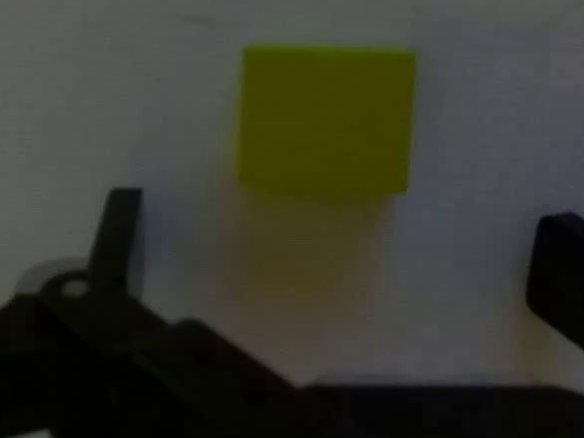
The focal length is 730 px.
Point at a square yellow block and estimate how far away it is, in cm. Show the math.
Location: (325, 102)
Endpoints: (240, 118), (411, 125)
Apparent size = √((411 − 240)² + (125 − 118)²) = 171 px
Physical size ≈ 3.2 cm
Distance from the camera = focal length × physical size ÷ apparent size = 730 × 3.2 ÷ 171 = 13.7 cm
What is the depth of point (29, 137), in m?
0.163
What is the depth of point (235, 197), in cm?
15.8
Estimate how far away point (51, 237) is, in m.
0.166
